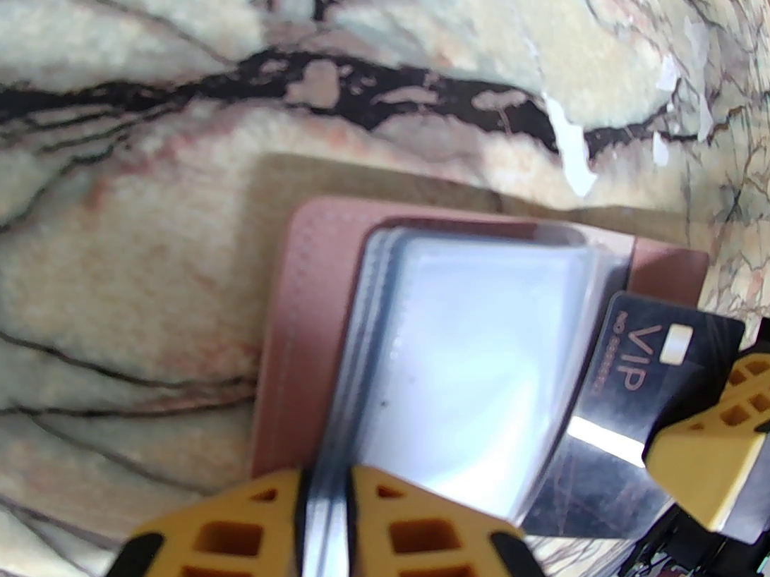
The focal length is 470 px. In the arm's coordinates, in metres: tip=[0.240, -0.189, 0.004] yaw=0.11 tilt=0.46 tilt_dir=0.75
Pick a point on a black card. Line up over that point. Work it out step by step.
Black card: pixel (657, 355)
Going straight down, the gripper lands at: (302, 467)
Gap right in the image ~ 0.093 m
Gap up in the image ~ 0.016 m
Image right, in the arm's axes = (cos(yaw), sin(yaw)) = (cos(0.11), sin(0.11)) = (0.994, 0.110)
Image up, in the arm's axes = (-sin(yaw), cos(yaw)) = (-0.110, 0.994)
Move = gap right * image right + gap up * image up = 0.093 * (0.994, 0.110) + 0.016 * (-0.110, 0.994) = (0.091, 0.026) m
Goal = tip + move = (0.240, -0.189) + (0.091, 0.026) = (0.331, -0.163) m
Distance to move = sqrt(0.091**2 + 0.026**2) = 0.095 m
Lined up before the move (within 0.02 m)? 0.095 >= 0.02, so no
